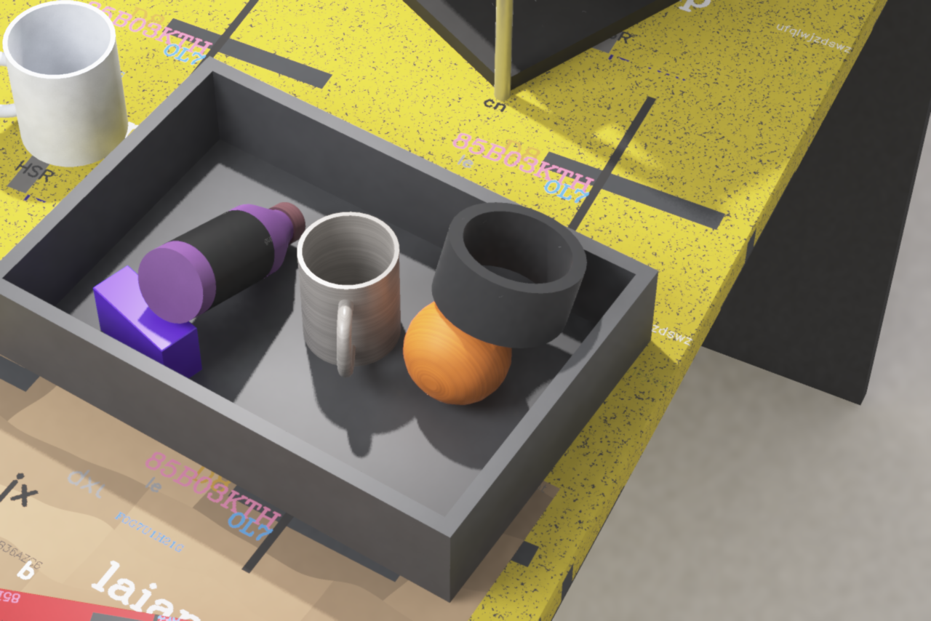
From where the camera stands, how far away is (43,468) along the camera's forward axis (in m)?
1.570

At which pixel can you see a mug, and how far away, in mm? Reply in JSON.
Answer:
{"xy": [350, 310], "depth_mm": 1561}

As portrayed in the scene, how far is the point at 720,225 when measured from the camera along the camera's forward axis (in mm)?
1714

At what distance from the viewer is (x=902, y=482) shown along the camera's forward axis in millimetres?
2610

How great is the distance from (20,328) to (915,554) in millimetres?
1272

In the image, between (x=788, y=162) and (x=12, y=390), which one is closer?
(x=12, y=390)

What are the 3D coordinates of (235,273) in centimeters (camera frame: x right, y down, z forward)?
(-15.6, -2.5, 158.6)

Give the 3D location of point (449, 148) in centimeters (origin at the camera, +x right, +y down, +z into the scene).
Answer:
(-1.2, -12.2, 176.2)

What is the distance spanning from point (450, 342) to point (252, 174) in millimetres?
269

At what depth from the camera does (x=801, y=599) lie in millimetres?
2510

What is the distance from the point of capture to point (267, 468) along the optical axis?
59.92 inches

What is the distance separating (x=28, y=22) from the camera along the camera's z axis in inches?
67.91

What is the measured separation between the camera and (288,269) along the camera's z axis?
5.511ft

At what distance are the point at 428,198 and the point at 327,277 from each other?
0.303 feet

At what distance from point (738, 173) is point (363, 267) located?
30.5cm

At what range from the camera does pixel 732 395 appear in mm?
2686

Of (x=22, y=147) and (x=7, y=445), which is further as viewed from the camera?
(x=22, y=147)

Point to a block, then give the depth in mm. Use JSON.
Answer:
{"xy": [145, 325], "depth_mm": 1586}
